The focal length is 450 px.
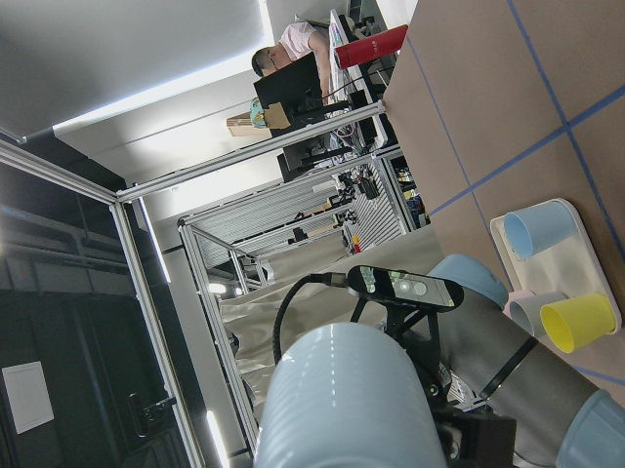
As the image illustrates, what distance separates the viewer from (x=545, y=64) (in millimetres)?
627

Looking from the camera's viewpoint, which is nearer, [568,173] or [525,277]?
[568,173]

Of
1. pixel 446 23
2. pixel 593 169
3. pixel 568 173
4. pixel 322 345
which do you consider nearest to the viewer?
pixel 322 345

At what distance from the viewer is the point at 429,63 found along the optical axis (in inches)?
39.71

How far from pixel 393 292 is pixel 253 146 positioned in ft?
3.929

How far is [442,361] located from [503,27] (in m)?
0.531

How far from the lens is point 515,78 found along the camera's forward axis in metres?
0.708

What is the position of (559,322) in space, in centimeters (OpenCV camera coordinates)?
(37.4, 13.7, 68.7)

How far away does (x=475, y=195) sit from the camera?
1013mm

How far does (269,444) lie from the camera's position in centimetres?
21.1

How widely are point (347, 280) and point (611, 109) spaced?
0.422 metres

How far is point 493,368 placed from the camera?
41.5cm

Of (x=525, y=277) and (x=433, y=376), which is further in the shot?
(x=525, y=277)

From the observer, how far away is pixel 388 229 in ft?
7.678

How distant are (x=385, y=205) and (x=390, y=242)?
0.281m

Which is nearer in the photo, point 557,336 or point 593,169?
point 593,169

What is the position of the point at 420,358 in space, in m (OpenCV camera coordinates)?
(0.081, 0.096, 0.344)

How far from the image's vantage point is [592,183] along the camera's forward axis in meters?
0.619

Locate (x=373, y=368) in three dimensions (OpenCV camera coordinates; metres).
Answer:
(0.032, 0.072, 0.239)

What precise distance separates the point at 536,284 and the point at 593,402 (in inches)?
20.87

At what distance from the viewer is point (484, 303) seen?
17.58 inches

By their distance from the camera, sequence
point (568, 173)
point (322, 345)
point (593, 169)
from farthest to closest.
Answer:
point (568, 173) > point (593, 169) > point (322, 345)

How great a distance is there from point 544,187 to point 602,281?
16.9 cm
